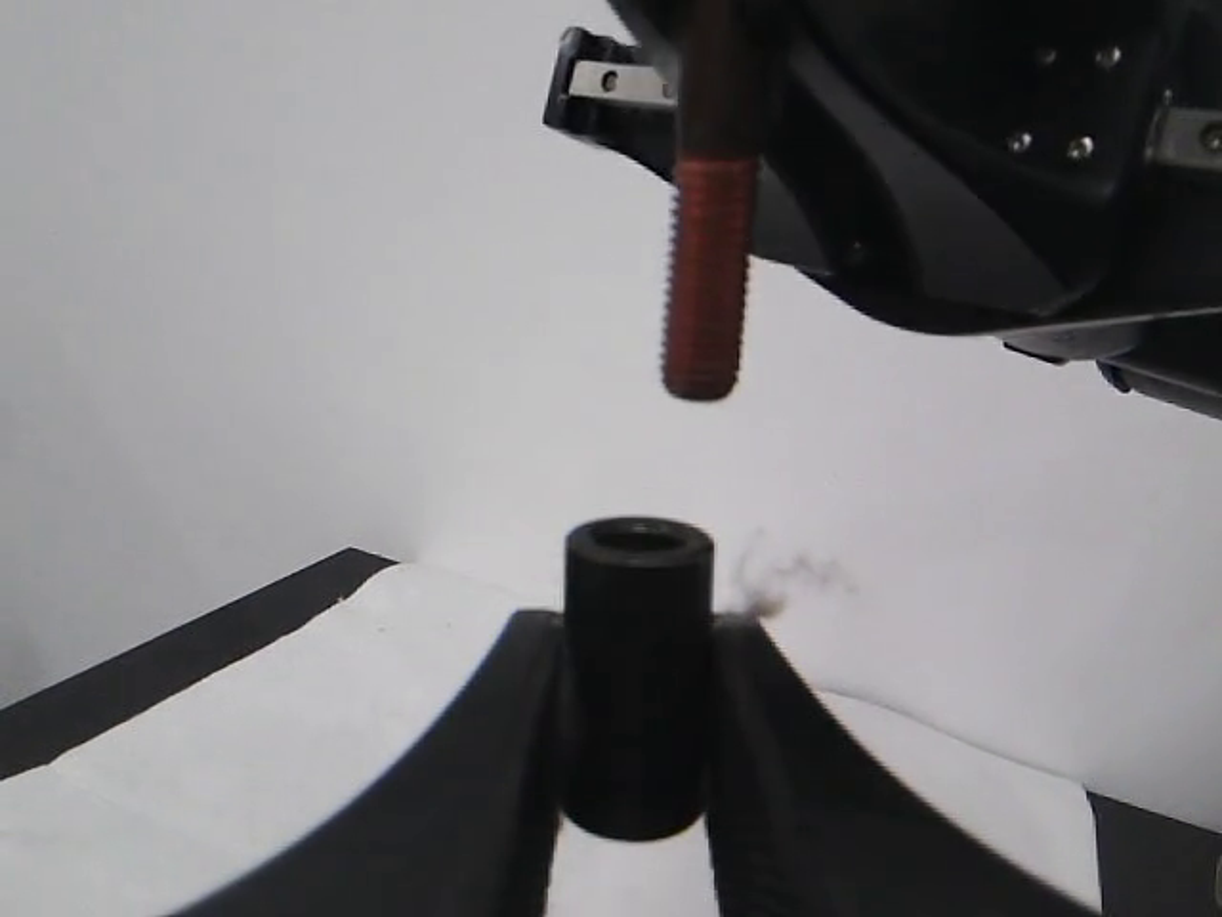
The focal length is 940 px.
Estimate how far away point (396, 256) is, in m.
0.741
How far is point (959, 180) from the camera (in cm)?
12.5
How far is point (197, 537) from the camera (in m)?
0.917
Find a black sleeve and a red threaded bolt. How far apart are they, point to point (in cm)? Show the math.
Black sleeve: pixel (640, 640), depth ≈ 10.2 cm
Red threaded bolt: pixel (701, 287), depth ≈ 10.7 cm
Offset across the image ≈ 3.9 cm
Depth offset = 10.7 - 10.2 = 0.5 cm
Total distance = √(offset across the image² + depth offset²) = √(3.9² + 0.5²) = 3.9 cm
